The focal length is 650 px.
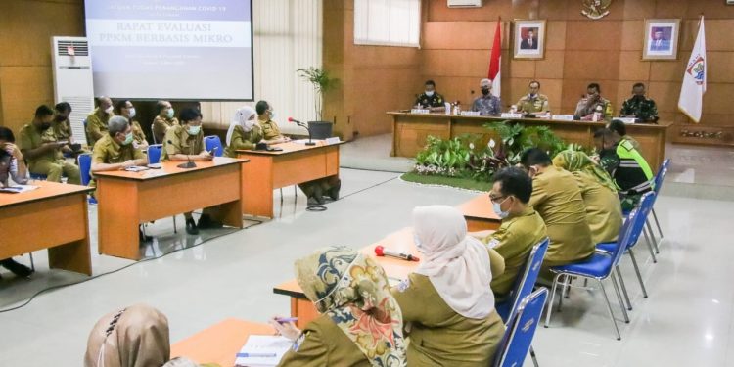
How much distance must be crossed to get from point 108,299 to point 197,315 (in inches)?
28.1

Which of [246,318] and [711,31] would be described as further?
[711,31]

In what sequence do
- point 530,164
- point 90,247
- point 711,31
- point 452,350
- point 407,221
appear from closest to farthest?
point 452,350 → point 530,164 → point 90,247 → point 407,221 → point 711,31

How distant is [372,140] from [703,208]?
236 inches

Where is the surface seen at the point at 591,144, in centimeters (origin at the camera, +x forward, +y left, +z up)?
(880, -302, 53)

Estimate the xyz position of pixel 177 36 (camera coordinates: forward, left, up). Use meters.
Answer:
(9.41, 2.73, 2.11)

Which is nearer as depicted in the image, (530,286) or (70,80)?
(530,286)

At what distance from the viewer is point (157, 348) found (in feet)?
5.36

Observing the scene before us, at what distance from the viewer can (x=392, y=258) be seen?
3328 millimetres

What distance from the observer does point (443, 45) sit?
13.6 metres

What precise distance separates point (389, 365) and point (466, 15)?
39.9ft

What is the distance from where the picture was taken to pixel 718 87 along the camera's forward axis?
37.9ft

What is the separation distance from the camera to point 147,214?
5.25m

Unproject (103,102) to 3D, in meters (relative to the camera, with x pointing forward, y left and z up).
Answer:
(7.58, 3.06, 0.94)

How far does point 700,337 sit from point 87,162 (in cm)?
517

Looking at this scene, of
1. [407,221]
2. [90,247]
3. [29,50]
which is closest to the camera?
[90,247]

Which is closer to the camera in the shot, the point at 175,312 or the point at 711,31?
the point at 175,312

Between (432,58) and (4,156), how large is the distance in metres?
10.2

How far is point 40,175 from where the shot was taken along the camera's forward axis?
6.79 meters

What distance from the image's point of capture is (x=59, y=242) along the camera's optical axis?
15.4ft

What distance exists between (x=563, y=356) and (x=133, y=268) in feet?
10.7

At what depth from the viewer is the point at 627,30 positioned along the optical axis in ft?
39.2

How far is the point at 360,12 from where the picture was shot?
1169 cm
